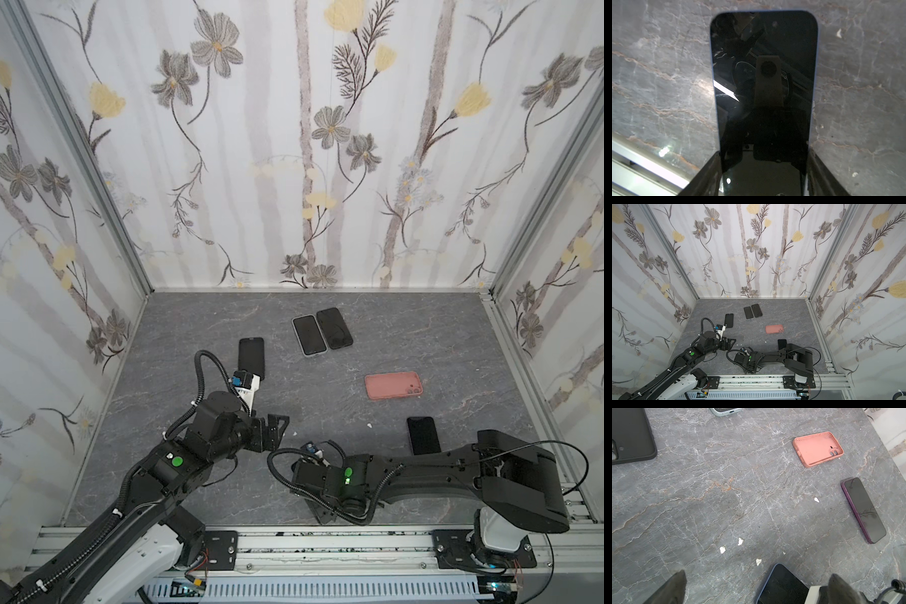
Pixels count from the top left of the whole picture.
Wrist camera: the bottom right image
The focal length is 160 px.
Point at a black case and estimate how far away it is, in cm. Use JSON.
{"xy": [617, 419], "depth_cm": 24.2}
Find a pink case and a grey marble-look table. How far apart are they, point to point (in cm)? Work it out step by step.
Pink case: at (818, 449), depth ≈ 41.0 cm
Grey marble-look table: at (696, 496), depth ≈ 25.0 cm
Offset in the image plane ≈ 27.2 cm
Depth offset = 41.0 - 25.0 = 16.0 cm
Total distance = √(offset in the image plane² + depth offset²) = √(27.2² + 16.0²) = 31.6 cm
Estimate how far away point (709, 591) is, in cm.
21.3
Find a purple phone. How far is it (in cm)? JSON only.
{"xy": [863, 509], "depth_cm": 38.7}
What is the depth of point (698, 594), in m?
0.208
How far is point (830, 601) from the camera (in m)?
0.091
